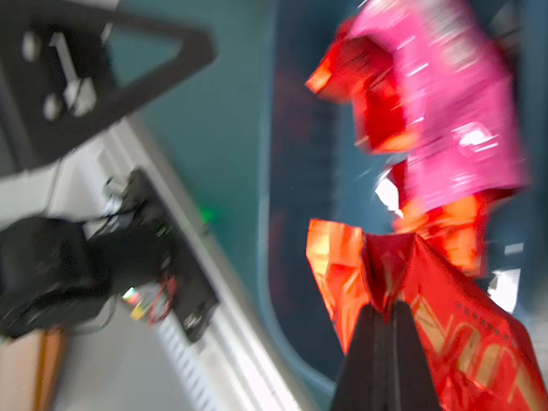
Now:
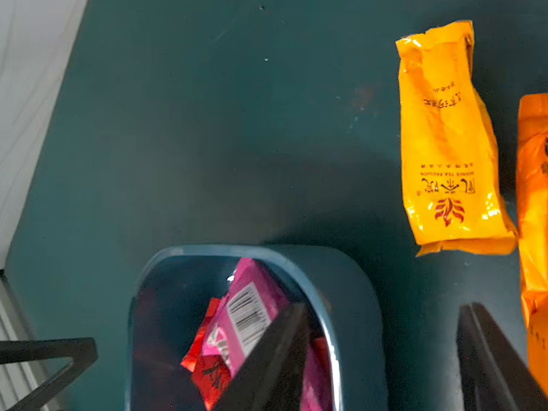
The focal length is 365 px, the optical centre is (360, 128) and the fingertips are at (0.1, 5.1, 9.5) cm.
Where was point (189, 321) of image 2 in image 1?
[317, 42]
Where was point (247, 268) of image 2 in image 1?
out of view
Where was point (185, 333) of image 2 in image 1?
[314, 52]
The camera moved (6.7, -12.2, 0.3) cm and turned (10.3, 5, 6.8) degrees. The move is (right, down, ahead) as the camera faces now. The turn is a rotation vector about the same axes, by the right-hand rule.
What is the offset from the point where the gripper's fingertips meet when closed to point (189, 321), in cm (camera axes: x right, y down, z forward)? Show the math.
Same point in image 1: (317, 42)
Lens distortion: small, but non-square pixels can throw off triangulation
Depth ≈ 25.0 cm
Right of the camera ≈ -11.8 cm
Down from the camera ≈ 12.4 cm
Offset = (right, down, depth) - fingertips = (-11.8, 12.4, 25.0) - (0.1, 5.1, 9.5) = (-11.9, 7.3, 15.5) cm
Between the fingers? no
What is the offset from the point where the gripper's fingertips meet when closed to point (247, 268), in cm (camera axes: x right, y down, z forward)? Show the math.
Same point in image 1: out of view, so can't triangulate
Depth ≈ 21.3 cm
Right of the camera ≈ -6.6 cm
Down from the camera ≈ 7.7 cm
Offset = (right, down, depth) - fingertips = (-6.6, 7.7, 21.3) - (0.1, 5.1, 9.5) = (-6.7, 2.6, 11.8) cm
Between the fingers? no
